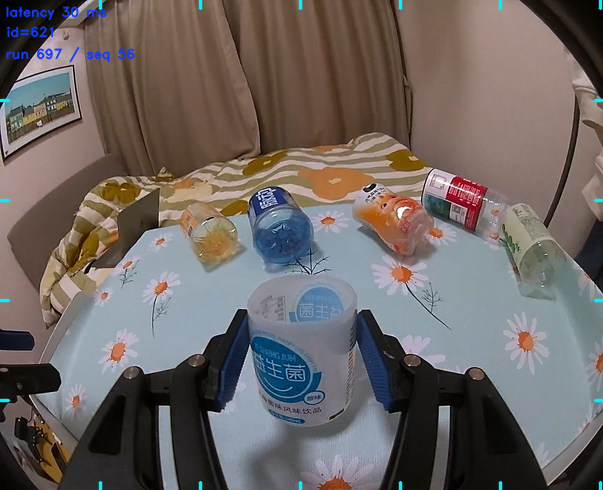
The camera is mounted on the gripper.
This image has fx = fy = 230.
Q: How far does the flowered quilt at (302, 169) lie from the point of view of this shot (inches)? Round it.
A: 36
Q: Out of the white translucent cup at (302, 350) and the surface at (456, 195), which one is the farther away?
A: surface at (456, 195)
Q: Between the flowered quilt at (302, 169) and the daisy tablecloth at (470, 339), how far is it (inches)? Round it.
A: 35
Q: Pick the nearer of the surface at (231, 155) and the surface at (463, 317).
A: surface at (463, 317)
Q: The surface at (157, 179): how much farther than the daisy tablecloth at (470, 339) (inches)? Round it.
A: 48
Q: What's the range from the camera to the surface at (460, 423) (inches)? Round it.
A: 2
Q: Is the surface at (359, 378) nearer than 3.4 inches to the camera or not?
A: No
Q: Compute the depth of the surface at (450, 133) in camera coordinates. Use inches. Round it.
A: 32
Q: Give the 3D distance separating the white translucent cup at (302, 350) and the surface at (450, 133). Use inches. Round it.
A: 47
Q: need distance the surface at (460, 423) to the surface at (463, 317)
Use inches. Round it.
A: 6
